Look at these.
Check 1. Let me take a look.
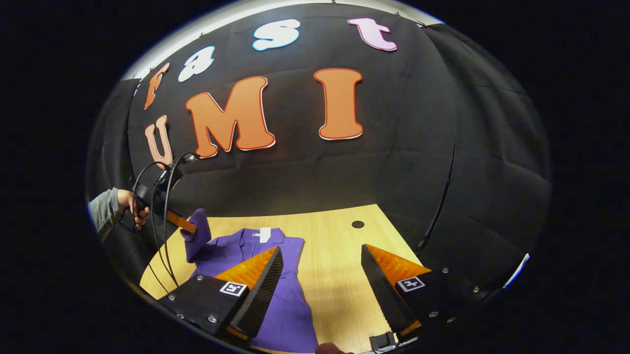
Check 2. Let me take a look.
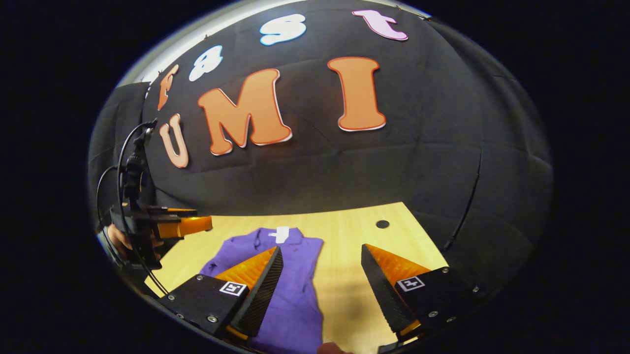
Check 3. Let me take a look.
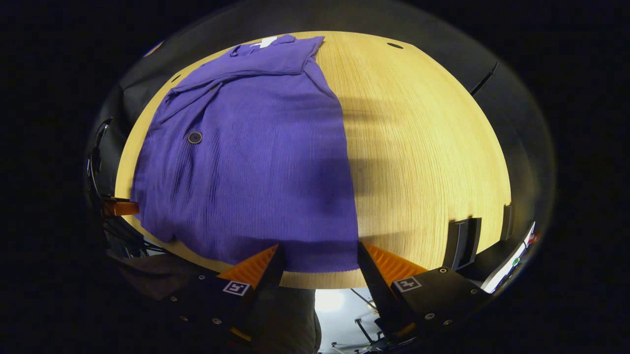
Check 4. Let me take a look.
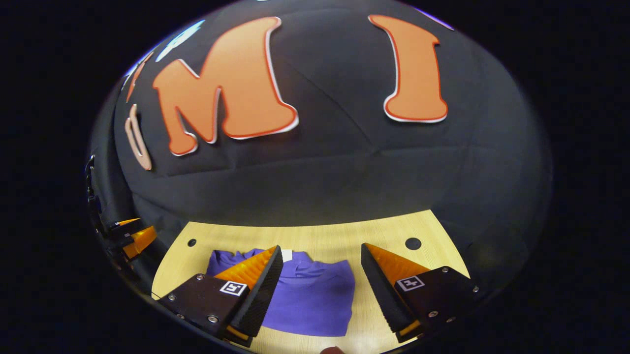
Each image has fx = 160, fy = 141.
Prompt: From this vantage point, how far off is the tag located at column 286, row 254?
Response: 41.5 cm

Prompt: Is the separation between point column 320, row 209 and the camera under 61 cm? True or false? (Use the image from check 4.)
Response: True

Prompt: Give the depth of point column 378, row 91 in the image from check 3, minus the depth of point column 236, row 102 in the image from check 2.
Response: -24.0 cm

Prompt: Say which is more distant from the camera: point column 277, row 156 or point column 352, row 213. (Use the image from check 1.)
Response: Point column 352, row 213

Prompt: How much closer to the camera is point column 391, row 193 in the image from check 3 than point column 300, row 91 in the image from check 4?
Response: 7.5 cm

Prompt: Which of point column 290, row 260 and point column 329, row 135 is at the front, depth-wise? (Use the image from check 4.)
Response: Point column 329, row 135

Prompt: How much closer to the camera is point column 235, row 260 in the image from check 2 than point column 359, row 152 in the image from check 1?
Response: 14.0 cm

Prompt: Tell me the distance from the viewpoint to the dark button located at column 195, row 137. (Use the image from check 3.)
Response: 15.1 cm

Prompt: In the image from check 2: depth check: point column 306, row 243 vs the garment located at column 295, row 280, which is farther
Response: Point column 306, row 243

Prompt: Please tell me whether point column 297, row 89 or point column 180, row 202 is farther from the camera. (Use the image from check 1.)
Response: Point column 180, row 202

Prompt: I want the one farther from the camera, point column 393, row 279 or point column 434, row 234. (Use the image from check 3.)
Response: Point column 434, row 234

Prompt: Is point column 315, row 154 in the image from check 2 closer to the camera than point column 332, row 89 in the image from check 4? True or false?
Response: False

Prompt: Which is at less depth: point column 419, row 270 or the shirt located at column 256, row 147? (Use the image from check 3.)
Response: Point column 419, row 270

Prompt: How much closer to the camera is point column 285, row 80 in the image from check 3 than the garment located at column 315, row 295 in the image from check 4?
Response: 11.1 cm

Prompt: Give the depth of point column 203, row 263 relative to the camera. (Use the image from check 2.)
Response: 40.6 cm

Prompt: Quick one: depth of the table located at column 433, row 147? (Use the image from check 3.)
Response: 15.2 cm

